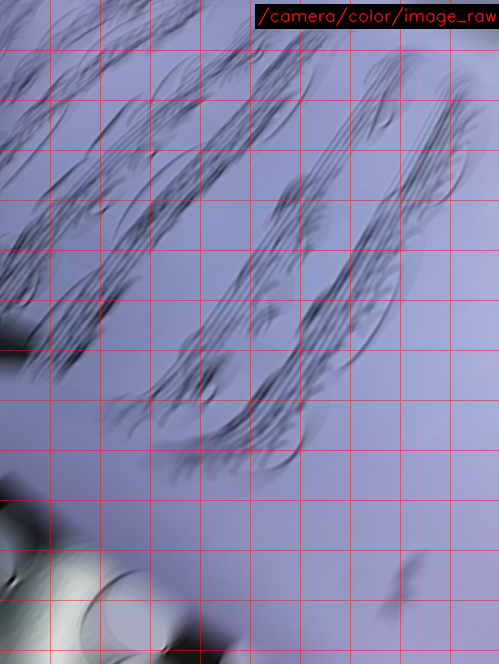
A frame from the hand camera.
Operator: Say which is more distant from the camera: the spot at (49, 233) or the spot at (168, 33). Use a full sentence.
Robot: From the camera's viewpoint, the farther of the spot at (49, 233) and the spot at (168, 33) is the spot at (168, 33).
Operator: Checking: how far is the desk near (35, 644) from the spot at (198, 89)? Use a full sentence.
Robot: The 3D distance between the desk near (35, 644) and the spot at (198, 89) comes to 0.161 m.
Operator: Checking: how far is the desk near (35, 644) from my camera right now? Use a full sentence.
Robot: The desk near (35, 644) is at a depth of 0.092 m.
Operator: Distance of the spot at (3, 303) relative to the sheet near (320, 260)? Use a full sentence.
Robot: Measured point to point, the sheet near (320, 260) and the spot at (3, 303) are 0.078 m apart.
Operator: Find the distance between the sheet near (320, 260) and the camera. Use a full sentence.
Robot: In this image, the depth of the sheet near (320, 260) is roughly 0.121 m.
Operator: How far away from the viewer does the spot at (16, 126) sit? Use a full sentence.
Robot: The distance from the camera to the spot at (16, 126) comes out to 0.120 m.
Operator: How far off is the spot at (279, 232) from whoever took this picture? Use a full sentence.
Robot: The depth of the spot at (279, 232) is 0.124 m.
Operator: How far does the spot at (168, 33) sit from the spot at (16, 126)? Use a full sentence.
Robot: The straight-line distance between the spot at (16, 126) and the spot at (168, 33) is 0.064 m.
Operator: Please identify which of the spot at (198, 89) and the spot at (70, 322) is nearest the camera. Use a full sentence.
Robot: Of the spot at (198, 89) and the spot at (70, 322), the shallower in depth is the spot at (70, 322).
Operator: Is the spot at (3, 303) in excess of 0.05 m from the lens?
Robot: yes
